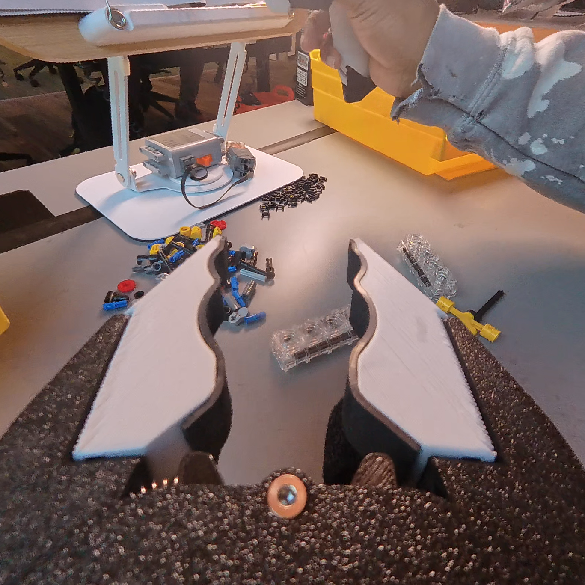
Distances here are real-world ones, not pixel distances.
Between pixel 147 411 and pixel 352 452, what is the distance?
14.3 cm

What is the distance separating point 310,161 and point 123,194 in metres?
0.235

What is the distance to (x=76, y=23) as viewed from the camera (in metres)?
0.213

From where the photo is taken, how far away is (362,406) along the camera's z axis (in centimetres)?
7.2

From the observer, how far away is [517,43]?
0.235 metres

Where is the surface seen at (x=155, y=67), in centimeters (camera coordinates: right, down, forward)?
(-70.6, -116.4, 172.8)

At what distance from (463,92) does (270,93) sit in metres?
2.353

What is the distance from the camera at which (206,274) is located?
0.109 m

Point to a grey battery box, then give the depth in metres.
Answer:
(181, 150), 0.365 metres

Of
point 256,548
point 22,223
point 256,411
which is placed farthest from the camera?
point 22,223

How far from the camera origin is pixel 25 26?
0.195 m

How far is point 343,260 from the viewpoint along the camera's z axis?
0.303 m

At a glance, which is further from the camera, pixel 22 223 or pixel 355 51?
pixel 22 223

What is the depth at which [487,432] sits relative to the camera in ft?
0.218

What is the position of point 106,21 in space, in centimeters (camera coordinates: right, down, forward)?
(-11.6, -17.1, 20.9)

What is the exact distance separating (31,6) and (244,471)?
282mm

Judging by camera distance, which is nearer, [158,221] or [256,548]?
[256,548]

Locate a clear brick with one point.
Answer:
[310, 341]

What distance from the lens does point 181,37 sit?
0.258m
